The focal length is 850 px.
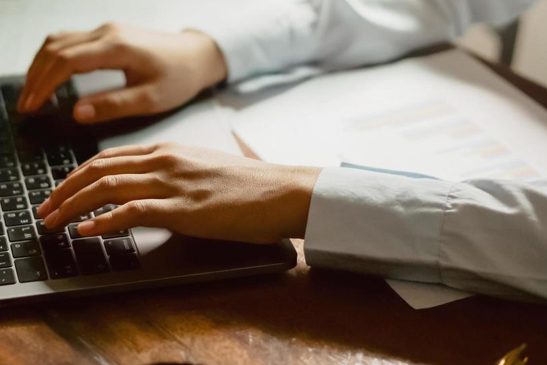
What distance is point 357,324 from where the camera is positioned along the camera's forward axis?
670 millimetres

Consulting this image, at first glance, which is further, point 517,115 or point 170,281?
point 517,115

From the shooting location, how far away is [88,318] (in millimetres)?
648

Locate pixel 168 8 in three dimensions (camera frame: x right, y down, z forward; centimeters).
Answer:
(-14, -23, 110)

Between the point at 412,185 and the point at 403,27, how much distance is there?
0.35m

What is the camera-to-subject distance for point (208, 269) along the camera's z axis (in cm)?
69

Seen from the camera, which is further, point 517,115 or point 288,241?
point 517,115

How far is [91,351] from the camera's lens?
62 cm

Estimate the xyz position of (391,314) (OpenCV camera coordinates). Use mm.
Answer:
(92, 103, 685)

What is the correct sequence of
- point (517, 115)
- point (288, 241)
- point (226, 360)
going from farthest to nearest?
1. point (517, 115)
2. point (288, 241)
3. point (226, 360)

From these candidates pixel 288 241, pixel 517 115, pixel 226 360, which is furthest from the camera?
pixel 517 115

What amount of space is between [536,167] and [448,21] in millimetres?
286

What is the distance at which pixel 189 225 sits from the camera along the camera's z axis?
0.70 metres

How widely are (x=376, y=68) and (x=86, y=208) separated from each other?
452 mm

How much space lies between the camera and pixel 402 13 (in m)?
1.05

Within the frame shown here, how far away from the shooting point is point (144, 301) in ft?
2.20

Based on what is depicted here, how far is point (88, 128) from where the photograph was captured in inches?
34.0

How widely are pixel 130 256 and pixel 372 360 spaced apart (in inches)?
8.2

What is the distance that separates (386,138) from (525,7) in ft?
1.28

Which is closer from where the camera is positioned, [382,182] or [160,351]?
[160,351]

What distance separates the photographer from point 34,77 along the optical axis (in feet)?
2.88

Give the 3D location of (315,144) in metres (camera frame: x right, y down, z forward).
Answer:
(0.04, -0.04, 0.87)

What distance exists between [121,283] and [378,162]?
12.0 inches
